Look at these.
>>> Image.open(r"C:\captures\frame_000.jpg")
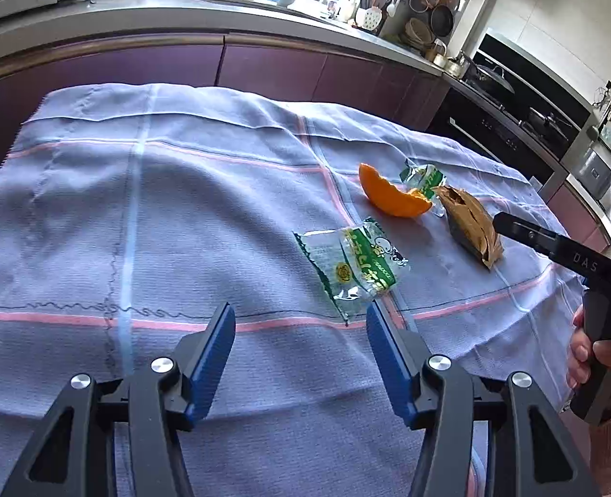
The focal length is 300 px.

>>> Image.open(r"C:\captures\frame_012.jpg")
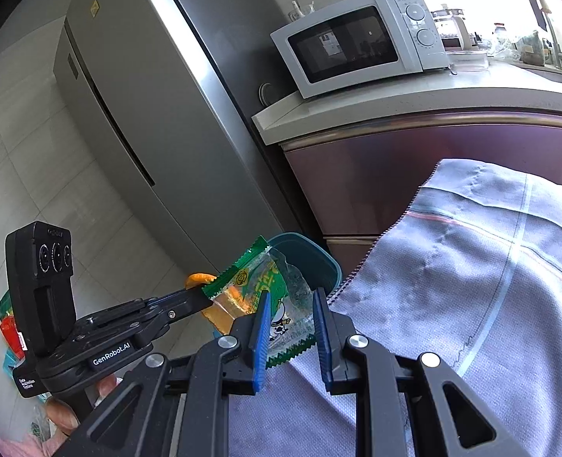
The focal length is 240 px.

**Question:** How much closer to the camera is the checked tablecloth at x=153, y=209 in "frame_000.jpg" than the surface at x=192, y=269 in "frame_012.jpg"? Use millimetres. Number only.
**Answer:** 1121

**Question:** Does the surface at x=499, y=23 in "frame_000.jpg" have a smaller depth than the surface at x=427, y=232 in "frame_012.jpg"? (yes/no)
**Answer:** No

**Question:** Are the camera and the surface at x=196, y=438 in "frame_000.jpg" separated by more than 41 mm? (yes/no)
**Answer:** Yes

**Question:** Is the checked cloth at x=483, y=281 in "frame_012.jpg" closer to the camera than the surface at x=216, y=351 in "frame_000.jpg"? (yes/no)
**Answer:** No

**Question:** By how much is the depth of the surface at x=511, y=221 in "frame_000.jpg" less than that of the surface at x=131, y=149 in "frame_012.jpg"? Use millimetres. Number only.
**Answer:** 558

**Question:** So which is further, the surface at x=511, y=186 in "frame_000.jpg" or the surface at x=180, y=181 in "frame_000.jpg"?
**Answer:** surface at x=511, y=186 in "frame_000.jpg"

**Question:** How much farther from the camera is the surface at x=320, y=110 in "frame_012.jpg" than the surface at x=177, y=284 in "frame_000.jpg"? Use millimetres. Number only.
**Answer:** 335

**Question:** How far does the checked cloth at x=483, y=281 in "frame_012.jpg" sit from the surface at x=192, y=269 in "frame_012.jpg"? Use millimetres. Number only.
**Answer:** 1351

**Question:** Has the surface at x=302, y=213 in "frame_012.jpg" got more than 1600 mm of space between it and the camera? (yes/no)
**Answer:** No

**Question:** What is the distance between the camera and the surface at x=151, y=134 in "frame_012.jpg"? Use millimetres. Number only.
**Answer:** 619

